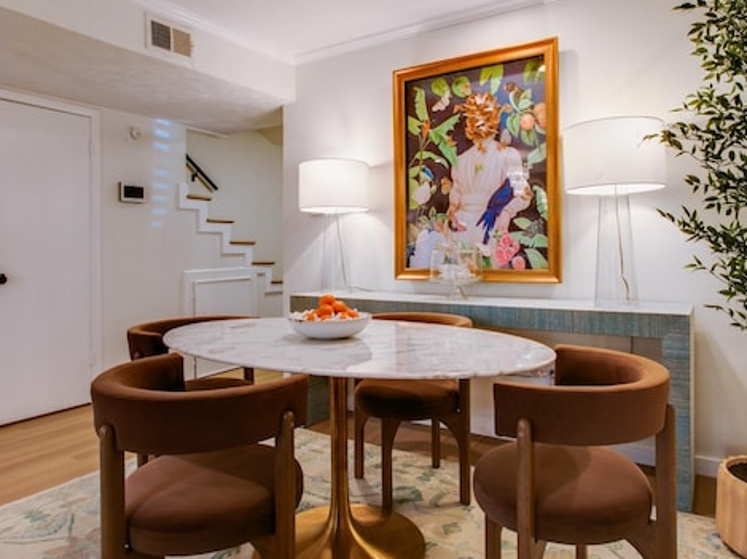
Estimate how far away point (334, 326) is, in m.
1.75
